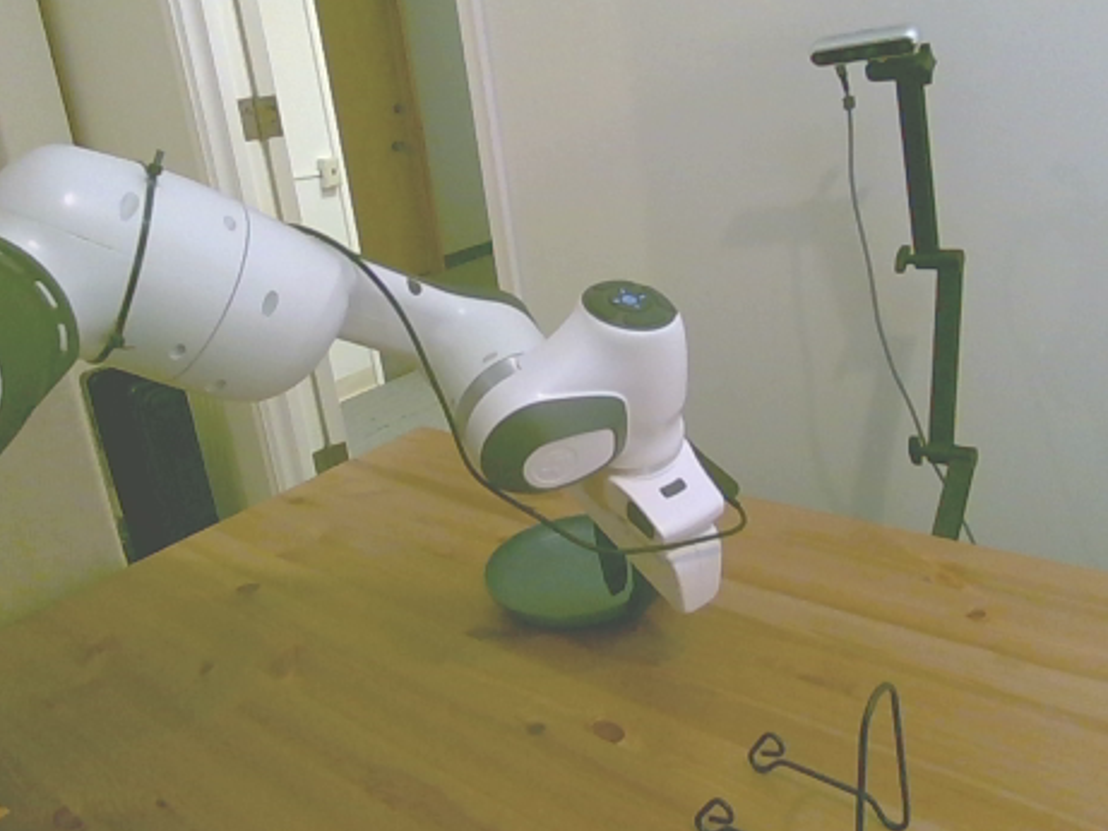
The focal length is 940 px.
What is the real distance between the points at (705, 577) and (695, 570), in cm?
1.5
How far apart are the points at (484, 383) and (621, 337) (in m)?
0.102
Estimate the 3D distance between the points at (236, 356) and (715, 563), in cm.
41.2
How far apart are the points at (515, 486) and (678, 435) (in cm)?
14.4
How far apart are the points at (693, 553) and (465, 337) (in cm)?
23.9
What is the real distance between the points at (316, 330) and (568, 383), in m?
0.196
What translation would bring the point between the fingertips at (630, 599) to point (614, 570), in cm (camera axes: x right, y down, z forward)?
-1.6, -2.8, -0.6
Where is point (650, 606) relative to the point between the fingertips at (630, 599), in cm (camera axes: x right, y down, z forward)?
1.5, -0.3, -3.2
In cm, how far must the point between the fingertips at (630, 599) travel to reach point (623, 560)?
3.8
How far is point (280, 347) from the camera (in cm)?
50.3
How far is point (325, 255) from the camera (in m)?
0.539
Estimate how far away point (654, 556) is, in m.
0.754
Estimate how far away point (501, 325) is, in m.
0.706
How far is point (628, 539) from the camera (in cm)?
78.6
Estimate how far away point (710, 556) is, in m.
0.728
